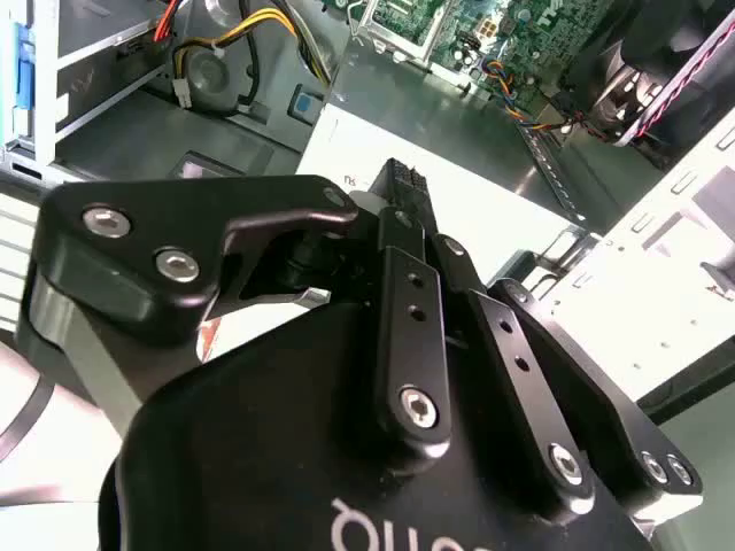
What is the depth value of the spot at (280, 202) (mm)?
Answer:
106
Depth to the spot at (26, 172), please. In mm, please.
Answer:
208
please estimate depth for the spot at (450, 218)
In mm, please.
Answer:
222
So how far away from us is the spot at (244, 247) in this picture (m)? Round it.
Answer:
0.10
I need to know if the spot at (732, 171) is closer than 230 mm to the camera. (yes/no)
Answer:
No
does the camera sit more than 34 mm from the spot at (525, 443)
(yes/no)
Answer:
Yes
